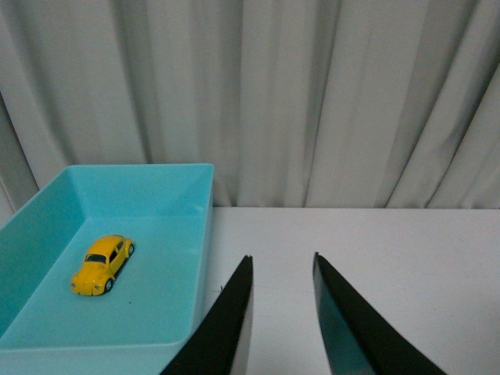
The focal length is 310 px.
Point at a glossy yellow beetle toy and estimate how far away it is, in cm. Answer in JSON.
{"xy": [102, 265], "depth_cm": 40.6}
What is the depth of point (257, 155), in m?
0.527
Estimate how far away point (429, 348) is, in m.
0.363
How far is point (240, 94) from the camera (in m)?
0.472
